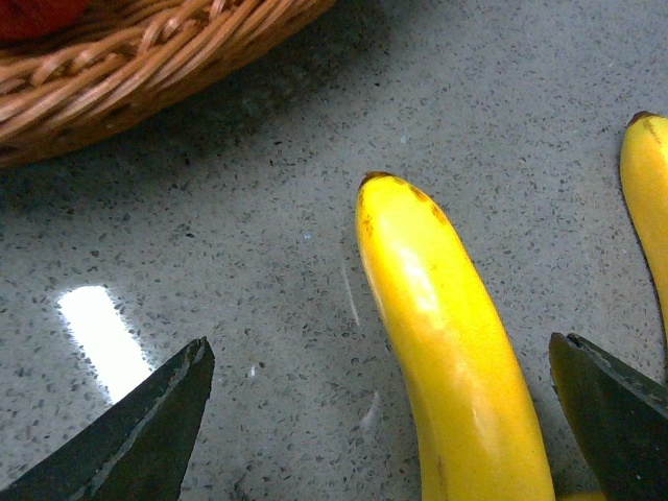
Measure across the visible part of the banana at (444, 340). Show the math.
True size ~ 3.6 cm
Opposite edges: (395, 353), (502, 326)
Size in the image = sqrt((502 - 395)**2 + (353 - 326)**2) = 110 px
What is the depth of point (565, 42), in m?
0.23
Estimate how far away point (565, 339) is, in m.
0.09
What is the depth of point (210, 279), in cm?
15.6
